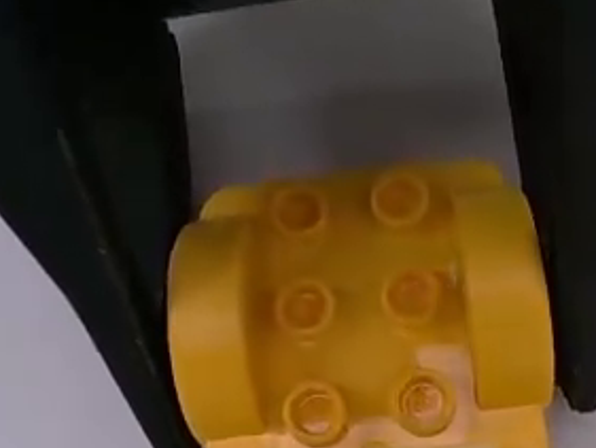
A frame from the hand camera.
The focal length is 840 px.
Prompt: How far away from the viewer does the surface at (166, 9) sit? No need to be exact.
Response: Its depth is about 141 mm.

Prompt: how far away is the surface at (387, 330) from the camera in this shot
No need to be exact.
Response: Roughly 113 mm.

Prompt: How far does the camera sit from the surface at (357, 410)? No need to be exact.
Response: Roughly 112 mm.

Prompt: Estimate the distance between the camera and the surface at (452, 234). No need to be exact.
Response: I'd say 114 mm.

